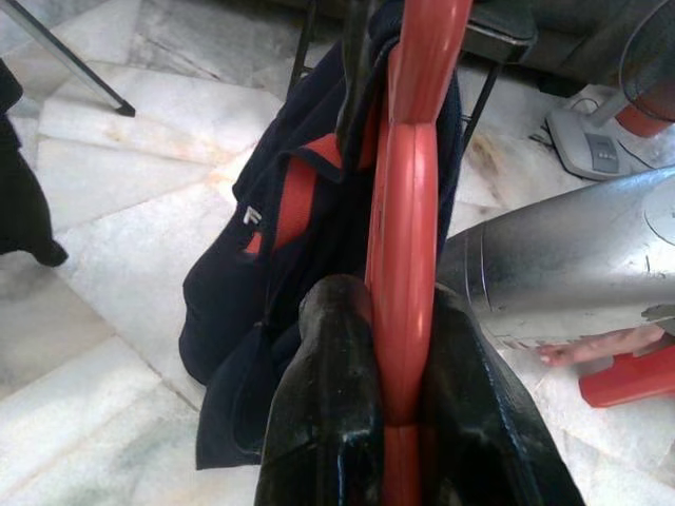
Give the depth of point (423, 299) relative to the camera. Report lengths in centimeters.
6.6 cm.
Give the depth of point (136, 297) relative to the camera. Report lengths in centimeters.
77.7 cm.
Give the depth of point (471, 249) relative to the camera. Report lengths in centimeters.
30.4 cm.
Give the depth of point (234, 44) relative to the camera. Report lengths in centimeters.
112.9 cm.
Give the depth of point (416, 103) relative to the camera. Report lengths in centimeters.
6.5 cm.
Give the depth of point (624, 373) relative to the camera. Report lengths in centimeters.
97.5 cm.
